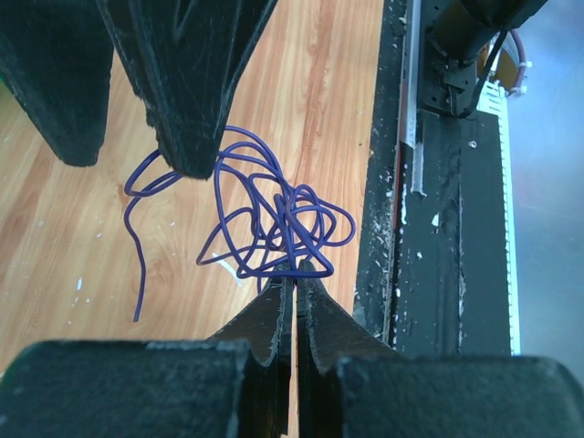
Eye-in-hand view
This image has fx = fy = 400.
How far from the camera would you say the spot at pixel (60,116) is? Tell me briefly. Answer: The depth is 12.1 cm.
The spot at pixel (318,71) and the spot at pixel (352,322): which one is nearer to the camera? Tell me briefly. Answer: Closer: the spot at pixel (352,322)
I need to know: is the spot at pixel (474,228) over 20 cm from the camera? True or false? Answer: true
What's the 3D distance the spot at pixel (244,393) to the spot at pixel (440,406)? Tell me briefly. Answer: They're about 1.6 cm apart.
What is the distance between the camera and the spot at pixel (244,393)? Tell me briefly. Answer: Around 3.2 cm.
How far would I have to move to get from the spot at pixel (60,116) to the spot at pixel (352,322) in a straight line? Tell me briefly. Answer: Looks like 10.6 cm.
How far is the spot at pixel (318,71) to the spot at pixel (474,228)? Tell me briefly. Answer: Somewhere around 22.5 cm.
